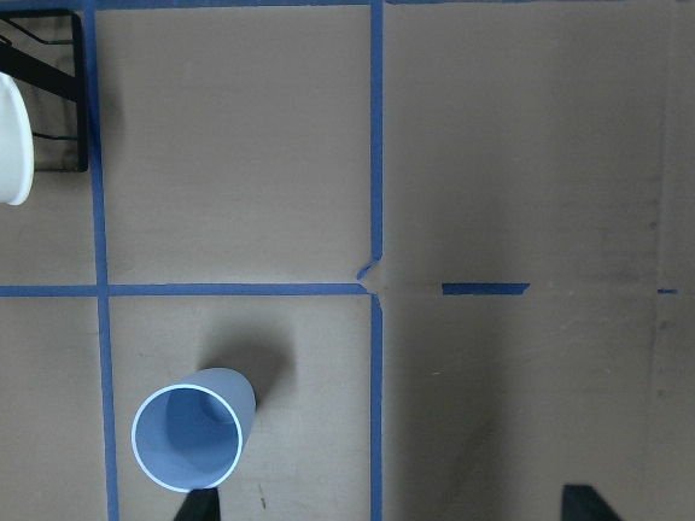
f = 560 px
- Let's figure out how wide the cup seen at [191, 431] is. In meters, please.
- around 0.099 meters
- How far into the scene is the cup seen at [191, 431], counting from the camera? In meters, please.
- around 0.468 meters
